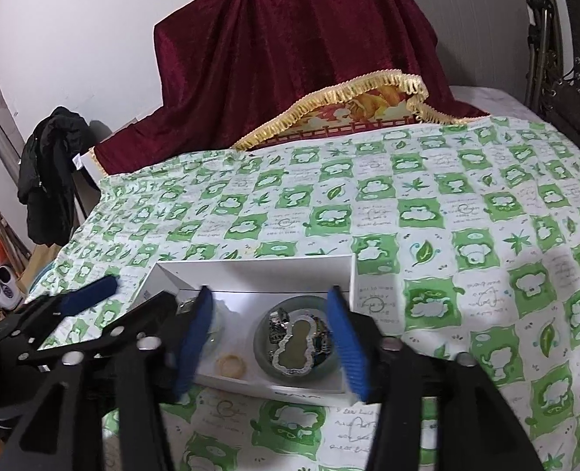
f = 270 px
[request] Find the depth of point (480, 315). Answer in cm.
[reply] 15.1 cm
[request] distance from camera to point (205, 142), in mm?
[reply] 454 mm
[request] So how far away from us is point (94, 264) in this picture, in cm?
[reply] 34.7 cm
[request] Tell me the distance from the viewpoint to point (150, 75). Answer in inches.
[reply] 26.0 in
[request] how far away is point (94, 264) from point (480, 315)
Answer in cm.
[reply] 49.6 cm
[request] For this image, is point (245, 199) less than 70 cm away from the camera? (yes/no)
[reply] yes
